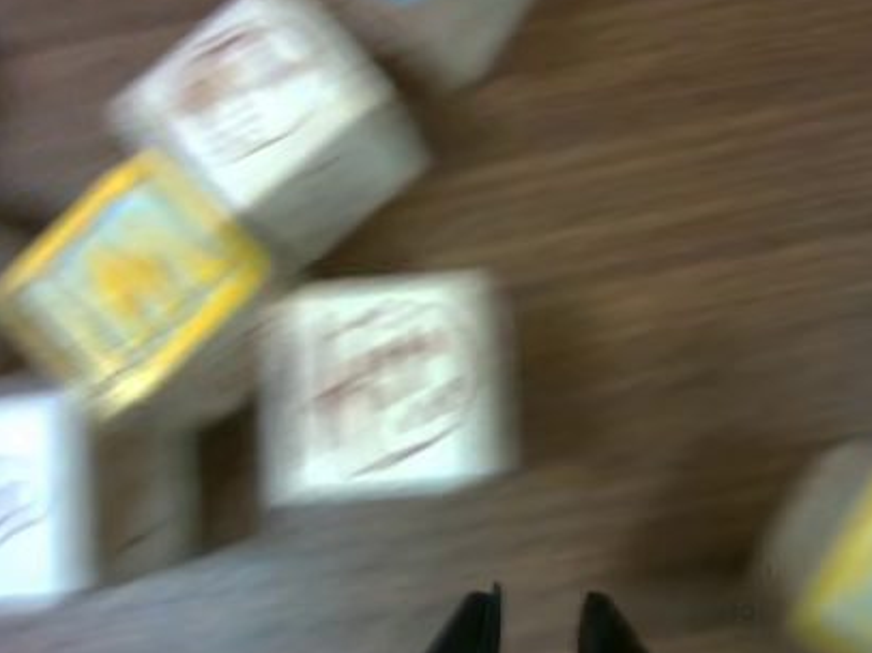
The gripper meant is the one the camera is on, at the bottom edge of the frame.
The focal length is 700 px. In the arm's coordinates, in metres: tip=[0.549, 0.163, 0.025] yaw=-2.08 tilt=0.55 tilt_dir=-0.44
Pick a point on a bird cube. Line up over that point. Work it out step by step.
Bird cube: at (127, 299)
Going straight down, the gripper lands at: (545, 581)
Offset right in the image ≈ -0.063 m
Offset up in the image ≈ 0.046 m
Image right, in the arm's axes = (cos(yaw), sin(yaw)) = (cos(-2.08), sin(-2.08)) = (-0.487, -0.873)
Image up, in the arm's axes = (-sin(yaw), cos(yaw)) = (0.873, -0.487)
Move = offset right × image right + offset up × image up = -0.063 × (-0.487, -0.873) + 0.046 × (0.873, -0.487) = (0.071, 0.033) m
Target = tip + move = (0.549, 0.163) + (0.071, 0.033) = (0.620, 0.196) m
Length of the move = √(0.071² + 0.033²) = 0.078 m
Lined up before the move (within 0.02 m)? 0.078 ≥ 0.02, so no
